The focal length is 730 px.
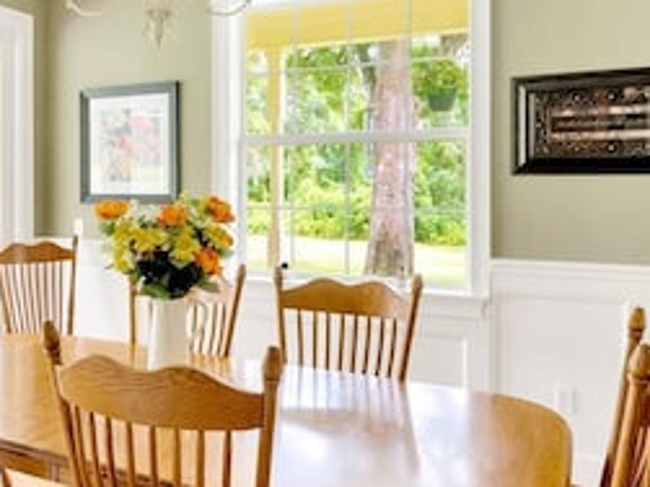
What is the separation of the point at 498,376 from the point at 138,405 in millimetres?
2370

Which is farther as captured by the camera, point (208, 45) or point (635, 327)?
point (208, 45)

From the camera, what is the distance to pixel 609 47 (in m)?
3.20

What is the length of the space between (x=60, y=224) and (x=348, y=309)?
8.02 feet

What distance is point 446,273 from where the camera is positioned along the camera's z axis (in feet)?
11.7

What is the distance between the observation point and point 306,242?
3.81m

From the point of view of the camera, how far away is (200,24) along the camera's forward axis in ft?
12.6

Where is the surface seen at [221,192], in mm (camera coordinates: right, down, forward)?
(-570, -275, 3875)

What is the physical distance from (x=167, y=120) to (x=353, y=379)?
86.3 inches

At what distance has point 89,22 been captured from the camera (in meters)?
4.14

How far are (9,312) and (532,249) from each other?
2.29 meters

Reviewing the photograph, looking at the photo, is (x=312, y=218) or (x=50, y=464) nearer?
(x=50, y=464)

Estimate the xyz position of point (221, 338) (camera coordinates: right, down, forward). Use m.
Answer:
(-0.42, 0.36, 2.84)

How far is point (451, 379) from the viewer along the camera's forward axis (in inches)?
137

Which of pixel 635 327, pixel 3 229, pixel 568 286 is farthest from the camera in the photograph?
pixel 3 229

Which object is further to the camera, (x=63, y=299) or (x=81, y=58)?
(x=81, y=58)

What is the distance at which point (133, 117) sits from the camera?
13.2 feet

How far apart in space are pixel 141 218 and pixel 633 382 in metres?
1.23

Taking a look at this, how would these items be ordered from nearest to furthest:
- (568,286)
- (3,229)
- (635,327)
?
(635,327)
(568,286)
(3,229)

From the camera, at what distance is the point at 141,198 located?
4.05 metres

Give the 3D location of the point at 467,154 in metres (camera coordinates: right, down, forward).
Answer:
(0.62, -0.42, 3.48)

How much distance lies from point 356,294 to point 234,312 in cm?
50

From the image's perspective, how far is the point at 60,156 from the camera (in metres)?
4.26
